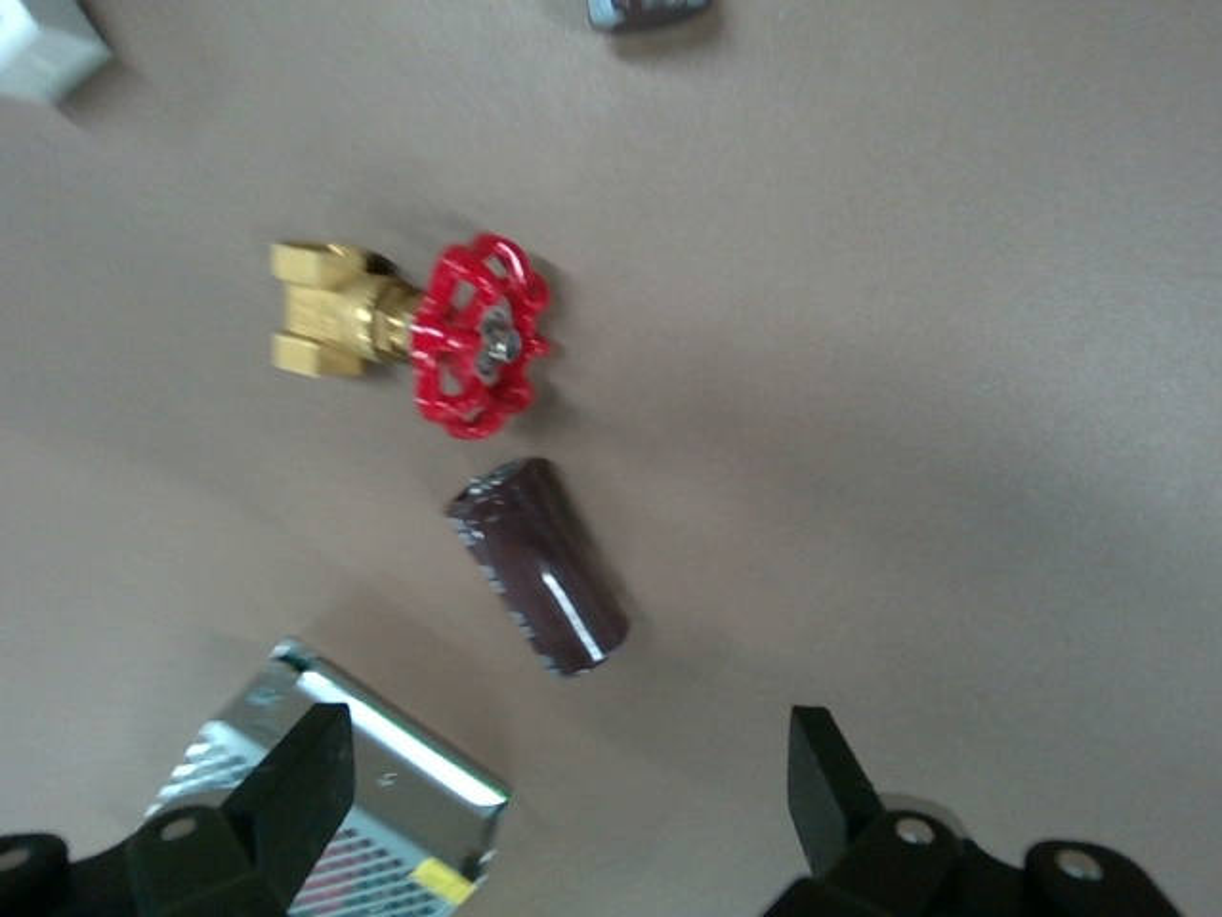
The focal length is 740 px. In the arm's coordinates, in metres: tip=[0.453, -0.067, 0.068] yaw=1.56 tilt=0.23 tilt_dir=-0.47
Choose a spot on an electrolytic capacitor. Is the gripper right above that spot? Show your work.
Electrolytic capacitor: pixel (543, 568)
Where the gripper would land: (601, 622)
Gap right in the picture ≈ -0.015 m
Gap up in the picture ≈ 0.019 m
Picture right, in the arm's axes = (cos(yaw), sin(yaw)) = (cos(1.56), sin(1.56)) = (0.011, 1.000)
Picture up, in the arm's axes = (-sin(yaw), cos(yaw)) = (-1.000, 0.011)
Move = gap right * picture right + gap up * picture up = -0.015 * (0.011, 1.000) + 0.019 * (-1.000, 0.011) = (-0.019, -0.015) m
Goal = tip + move = (0.453, -0.067) + (-0.019, -0.015) = (0.434, -0.082) m
Distance to move = sqrt((-0.019)^2 + (-0.015)^2) = 0.024 m
Lined up (within 0.02 m)? 0.024 >= 0.02, so no
